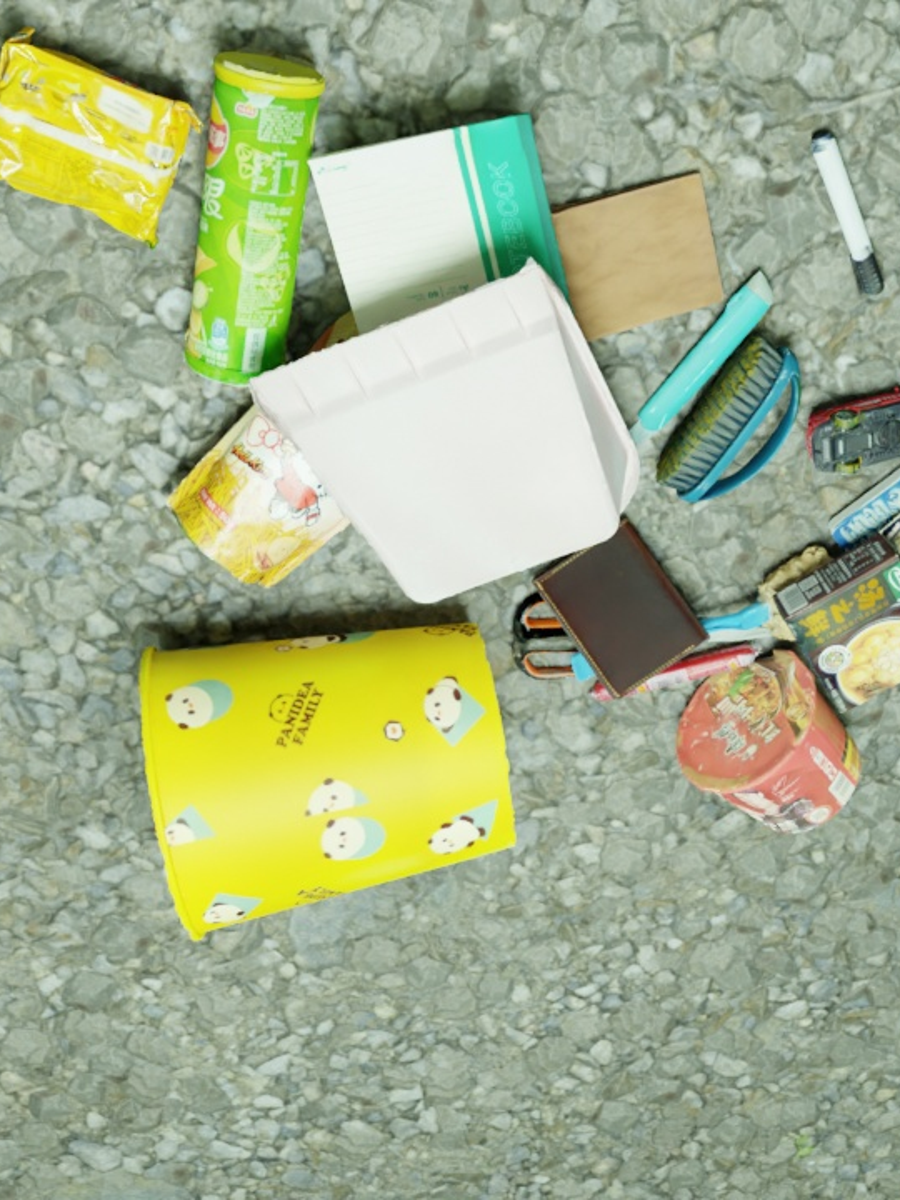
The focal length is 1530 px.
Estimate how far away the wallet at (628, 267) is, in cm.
111.3
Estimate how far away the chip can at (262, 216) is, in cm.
103.8
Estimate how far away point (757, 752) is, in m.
1.250
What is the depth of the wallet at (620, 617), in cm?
123.9
